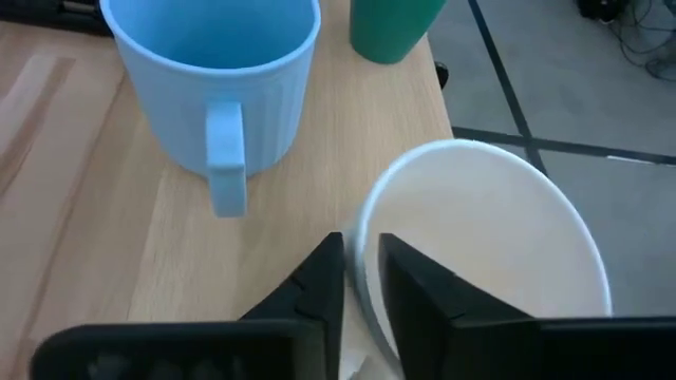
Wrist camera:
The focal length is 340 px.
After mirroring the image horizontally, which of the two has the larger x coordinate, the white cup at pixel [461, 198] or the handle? The handle.
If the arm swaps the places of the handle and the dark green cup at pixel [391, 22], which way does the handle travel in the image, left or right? Right.
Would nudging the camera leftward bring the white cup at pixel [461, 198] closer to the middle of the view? No.
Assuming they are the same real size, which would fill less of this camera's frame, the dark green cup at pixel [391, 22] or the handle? The dark green cup.
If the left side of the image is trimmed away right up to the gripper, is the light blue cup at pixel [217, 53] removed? Yes.
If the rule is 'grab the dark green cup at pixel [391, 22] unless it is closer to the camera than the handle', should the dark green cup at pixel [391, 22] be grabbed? Yes.
